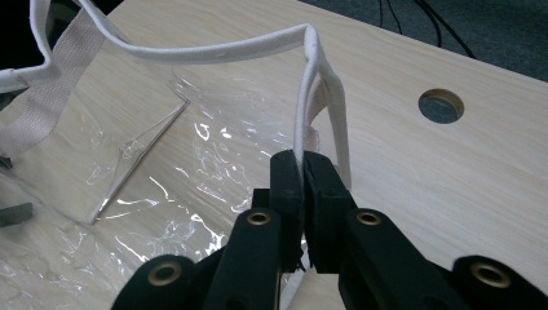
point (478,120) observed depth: 315 mm
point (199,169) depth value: 339 mm
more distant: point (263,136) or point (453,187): Point (263,136)
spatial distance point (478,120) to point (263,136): 247 mm
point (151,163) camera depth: 353 mm
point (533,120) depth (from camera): 307 mm
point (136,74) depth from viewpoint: 424 mm
